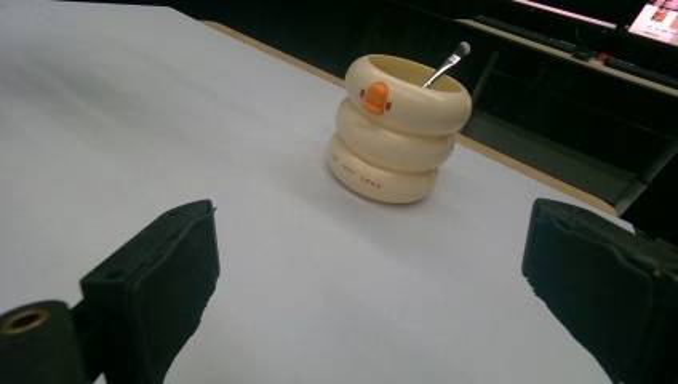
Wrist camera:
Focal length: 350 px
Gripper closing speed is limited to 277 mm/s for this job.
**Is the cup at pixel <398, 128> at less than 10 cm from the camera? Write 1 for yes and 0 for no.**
0

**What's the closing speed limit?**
277 mm/s

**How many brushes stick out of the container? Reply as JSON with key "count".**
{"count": 1}

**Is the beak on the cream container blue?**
No, it's orange.

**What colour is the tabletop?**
The tabletop is white.

